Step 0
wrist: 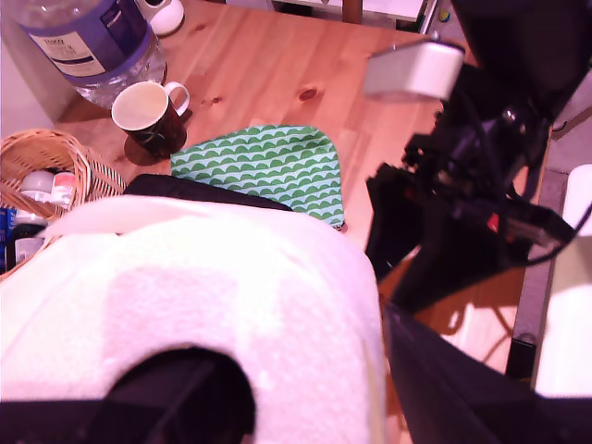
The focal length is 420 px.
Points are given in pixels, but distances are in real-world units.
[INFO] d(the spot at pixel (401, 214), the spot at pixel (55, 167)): 52.8 cm.
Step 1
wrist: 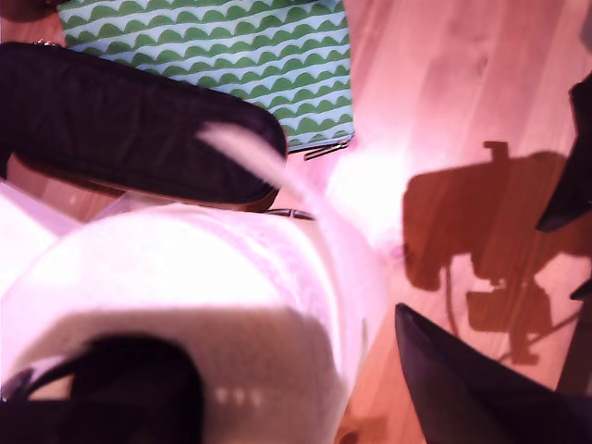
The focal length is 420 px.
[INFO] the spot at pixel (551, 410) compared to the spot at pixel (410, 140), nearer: The spot at pixel (551, 410).
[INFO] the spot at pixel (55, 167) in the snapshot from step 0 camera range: 60.4 cm.
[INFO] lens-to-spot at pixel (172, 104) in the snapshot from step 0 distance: 58.7 cm.
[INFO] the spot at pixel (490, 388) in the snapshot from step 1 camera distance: 8.2 cm.
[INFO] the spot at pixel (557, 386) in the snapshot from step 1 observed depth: 33.8 cm.
